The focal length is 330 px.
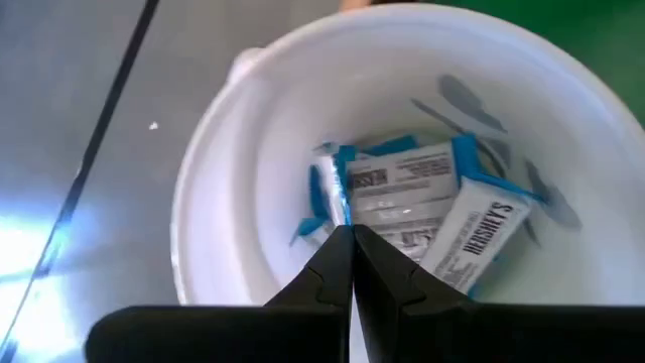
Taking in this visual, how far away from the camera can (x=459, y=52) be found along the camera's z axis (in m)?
0.103

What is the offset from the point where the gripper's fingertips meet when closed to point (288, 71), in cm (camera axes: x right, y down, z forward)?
(-2.3, -6.0, 0.8)

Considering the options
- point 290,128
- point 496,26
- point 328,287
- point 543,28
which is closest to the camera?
point 328,287

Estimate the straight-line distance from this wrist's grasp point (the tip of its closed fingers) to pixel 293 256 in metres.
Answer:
0.069

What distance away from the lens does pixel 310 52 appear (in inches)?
4.34

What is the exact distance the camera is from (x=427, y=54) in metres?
0.111

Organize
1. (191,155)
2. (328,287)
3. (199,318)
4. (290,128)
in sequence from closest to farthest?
(199,318) < (328,287) < (191,155) < (290,128)

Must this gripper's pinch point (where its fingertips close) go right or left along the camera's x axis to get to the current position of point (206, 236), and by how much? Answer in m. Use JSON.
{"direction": "left", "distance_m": 0.058}

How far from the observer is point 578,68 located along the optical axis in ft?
0.266

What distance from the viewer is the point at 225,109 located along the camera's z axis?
114 millimetres

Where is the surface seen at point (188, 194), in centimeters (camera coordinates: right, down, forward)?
(-5.0, 0.4, 12.1)

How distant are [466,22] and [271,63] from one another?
0.060 meters

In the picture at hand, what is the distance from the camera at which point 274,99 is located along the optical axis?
0.129 metres

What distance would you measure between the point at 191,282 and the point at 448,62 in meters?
0.123

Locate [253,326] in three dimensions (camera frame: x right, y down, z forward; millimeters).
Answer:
(-8, 15, 35)

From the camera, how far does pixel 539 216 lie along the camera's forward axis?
0.429 feet

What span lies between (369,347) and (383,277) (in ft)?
0.082

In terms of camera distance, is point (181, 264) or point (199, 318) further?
point (181, 264)

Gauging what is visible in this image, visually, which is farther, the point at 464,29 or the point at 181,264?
the point at 181,264

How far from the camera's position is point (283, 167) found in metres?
0.159

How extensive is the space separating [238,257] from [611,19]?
22.1 centimetres

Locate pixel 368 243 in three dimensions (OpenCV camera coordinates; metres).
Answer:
(0.012, 0.016, 0.089)

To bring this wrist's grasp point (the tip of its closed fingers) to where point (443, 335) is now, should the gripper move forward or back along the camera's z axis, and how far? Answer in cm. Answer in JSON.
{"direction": "back", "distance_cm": 6.6}

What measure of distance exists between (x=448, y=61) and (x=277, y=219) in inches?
4.08

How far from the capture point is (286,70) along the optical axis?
0.381 ft

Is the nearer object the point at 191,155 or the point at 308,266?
the point at 308,266
